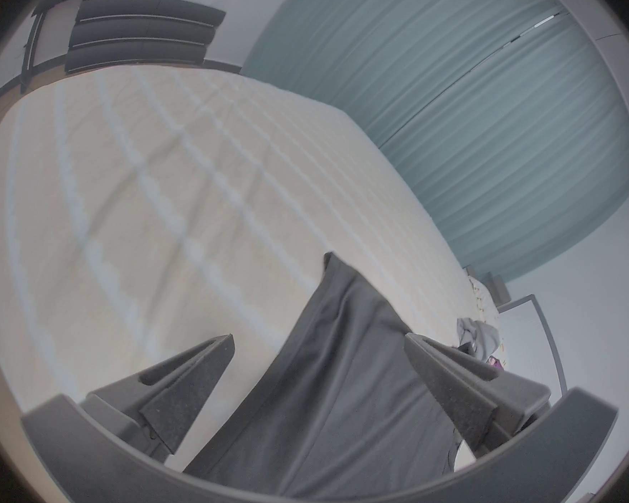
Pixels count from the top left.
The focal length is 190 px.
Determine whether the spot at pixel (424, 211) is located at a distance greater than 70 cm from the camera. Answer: Yes.
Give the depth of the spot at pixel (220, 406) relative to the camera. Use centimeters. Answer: Somewhere near 10.9 cm.
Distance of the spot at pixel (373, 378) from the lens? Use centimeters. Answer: Roughly 20.5 cm from the viewpoint.
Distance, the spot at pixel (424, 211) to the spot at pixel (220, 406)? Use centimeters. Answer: Somewhere around 122.6 cm.
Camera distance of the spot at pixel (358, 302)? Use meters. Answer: Somewhere near 0.247 m.
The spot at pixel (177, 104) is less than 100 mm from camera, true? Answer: No.
